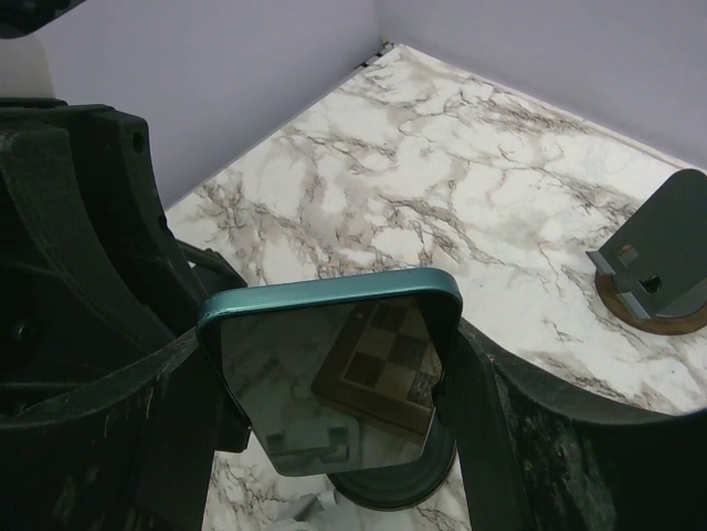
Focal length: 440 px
(1) The surface at (x=438, y=100) vs the surface at (x=533, y=216), which is nearer the lens? Answer in JSON.
Solution: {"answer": "surface at (x=533, y=216)"}
(2) What depth does the camera see the surface at (x=227, y=360) at? (in centimetres) Answer in JSON.
Solution: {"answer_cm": 11.8}
(3) please estimate depth for the surface at (x=600, y=120)
(in centimetres) Answer in JSON.
Solution: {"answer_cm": 48.2}
(4) Which has more distance from the camera: the surface at (x=562, y=153) or the surface at (x=94, y=264)? Answer in JSON.
Solution: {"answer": "surface at (x=562, y=153)"}
(5) Say the depth of the surface at (x=503, y=156). (in centimetres) Answer in JSON.
Solution: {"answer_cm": 48.4}
(6) how far away is the surface at (x=562, y=153) from the surface at (x=94, y=264)
(in centimetres) Answer in JSON.
Solution: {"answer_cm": 47.2}
